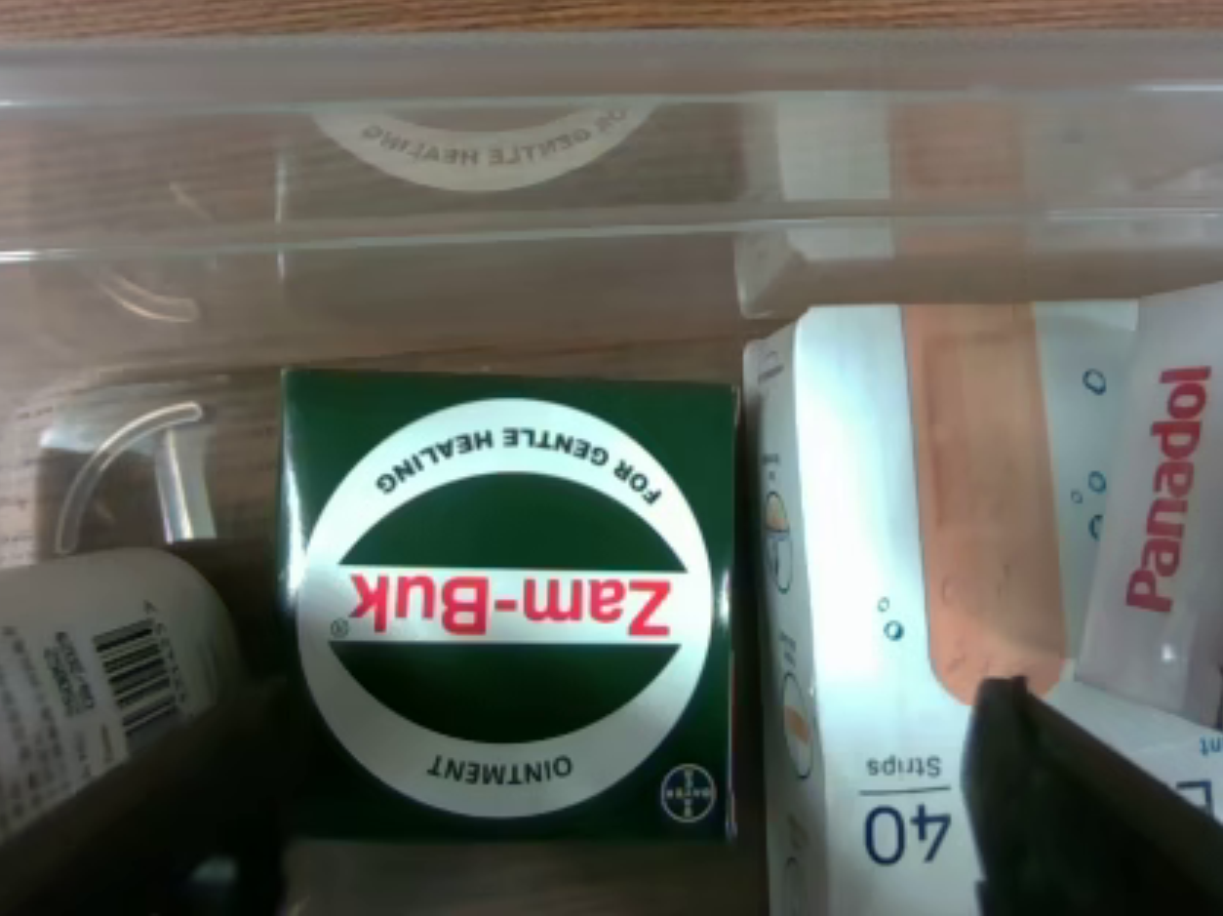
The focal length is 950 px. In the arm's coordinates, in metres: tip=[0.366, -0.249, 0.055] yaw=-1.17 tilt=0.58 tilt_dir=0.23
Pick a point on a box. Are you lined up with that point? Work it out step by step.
Box: pixel (504, 504)
Spot straight below the gripper: (606, 670)
Error right in the picture: about -0.014 m
Error up in the picture: about 0.021 m
Picture right, in the arm's axes = (cos(yaw), sin(yaw)) = (cos(-1.17), sin(-1.17)) = (0.390, -0.921)
Picture up, in the arm's axes = (-sin(yaw), cos(yaw)) = (0.921, 0.390)
Move = error right * picture right + error up * picture up = -0.014 * (0.390, -0.921) + 0.021 * (0.921, 0.390) = (0.014, 0.021) m
Target = tip + move = (0.366, -0.249) + (0.014, 0.021) = (0.380, -0.228) m
Distance to move = sqrt(0.014^2 + 0.021^2) = 0.025 m
Lined up (within 0.02 m)? 0.025 >= 0.02, so no
